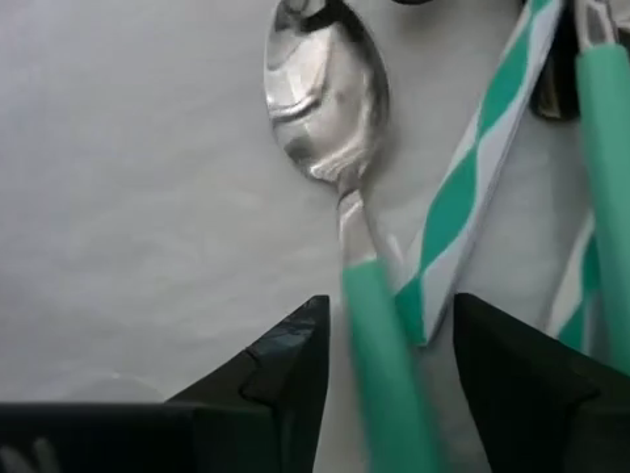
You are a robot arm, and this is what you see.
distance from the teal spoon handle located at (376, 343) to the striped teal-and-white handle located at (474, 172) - 5 cm
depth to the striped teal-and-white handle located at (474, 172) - 10 cm
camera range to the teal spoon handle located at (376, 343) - 10 cm
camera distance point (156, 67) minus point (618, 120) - 7 cm
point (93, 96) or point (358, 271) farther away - Point (93, 96)
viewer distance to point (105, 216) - 14 cm
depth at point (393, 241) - 11 cm
